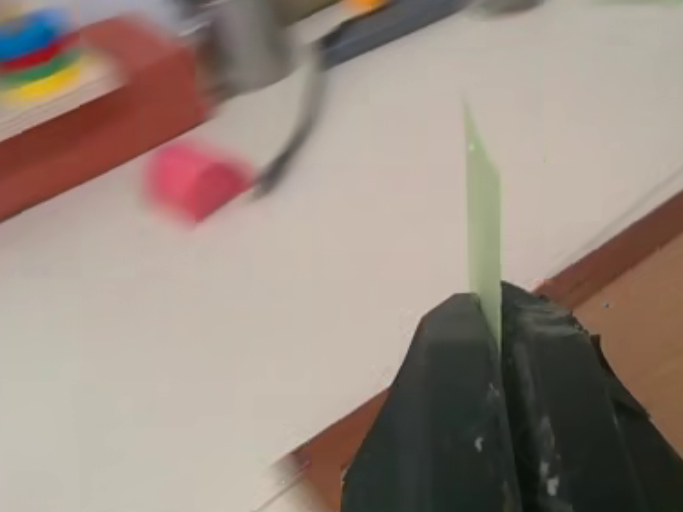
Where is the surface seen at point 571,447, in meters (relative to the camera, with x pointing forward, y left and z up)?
(0.061, -0.020, -0.017)

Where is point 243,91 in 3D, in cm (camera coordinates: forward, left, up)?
(56.4, 7.5, 12.8)

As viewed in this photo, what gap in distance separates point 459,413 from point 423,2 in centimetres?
57.3

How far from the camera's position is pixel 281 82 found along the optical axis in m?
0.572

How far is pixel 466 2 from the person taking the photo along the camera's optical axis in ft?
1.912

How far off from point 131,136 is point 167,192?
0.075 m

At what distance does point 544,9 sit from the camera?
546 mm

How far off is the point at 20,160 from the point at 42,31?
0.275 ft

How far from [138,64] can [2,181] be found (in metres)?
0.117

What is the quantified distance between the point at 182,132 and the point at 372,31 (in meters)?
0.172

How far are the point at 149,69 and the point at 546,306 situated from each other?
0.460 meters

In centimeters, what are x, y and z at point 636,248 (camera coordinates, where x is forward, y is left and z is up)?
(31.0, -13.4, 0.3)

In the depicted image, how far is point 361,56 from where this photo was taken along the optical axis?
0.569 metres

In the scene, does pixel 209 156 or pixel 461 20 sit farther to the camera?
pixel 461 20

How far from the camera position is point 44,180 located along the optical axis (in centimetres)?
49.7

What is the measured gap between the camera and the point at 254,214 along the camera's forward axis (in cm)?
44.0

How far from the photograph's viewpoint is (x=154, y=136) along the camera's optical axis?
20.42 inches

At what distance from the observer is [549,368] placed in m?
0.070

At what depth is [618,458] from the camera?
6.0cm
